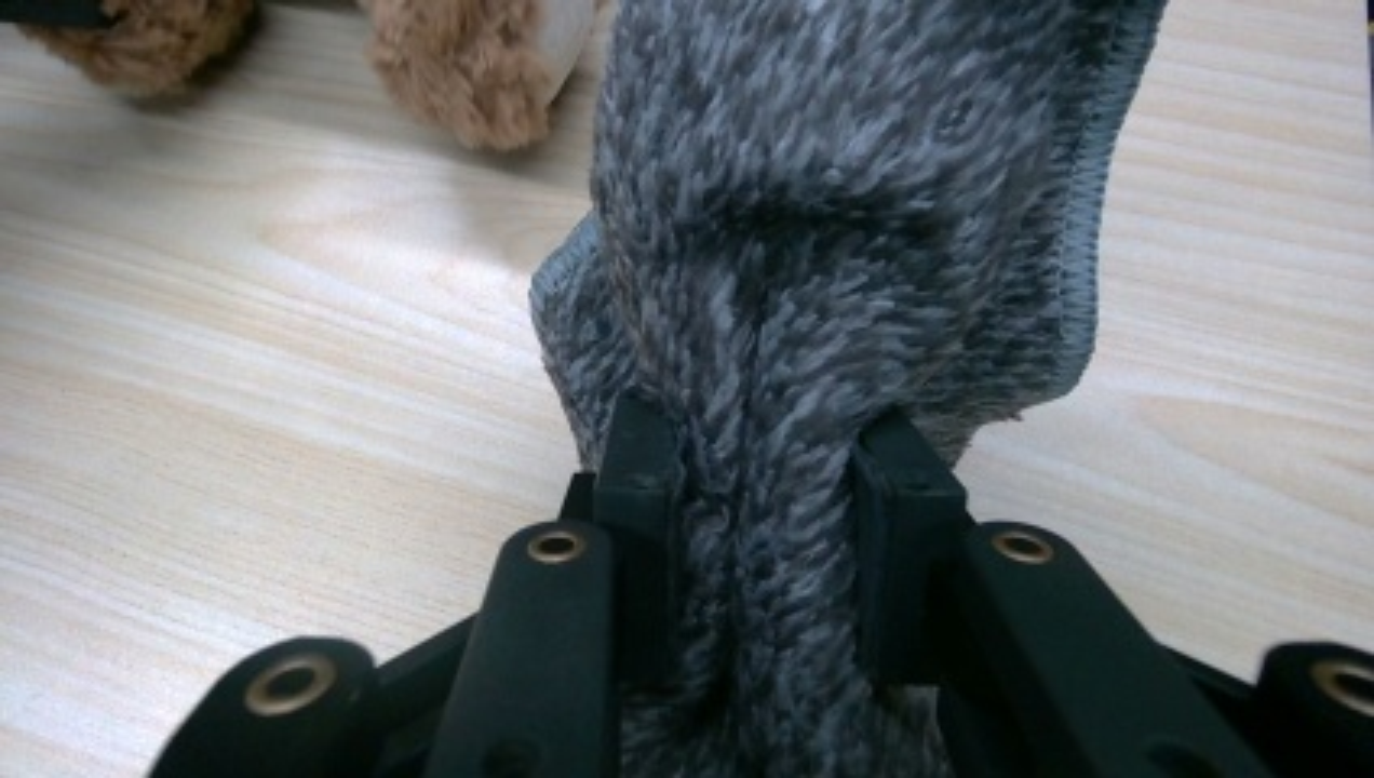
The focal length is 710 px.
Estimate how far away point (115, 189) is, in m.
0.216
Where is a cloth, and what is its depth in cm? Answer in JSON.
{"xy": [844, 244], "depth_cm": 8.1}
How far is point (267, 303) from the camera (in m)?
0.198
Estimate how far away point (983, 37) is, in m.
0.074
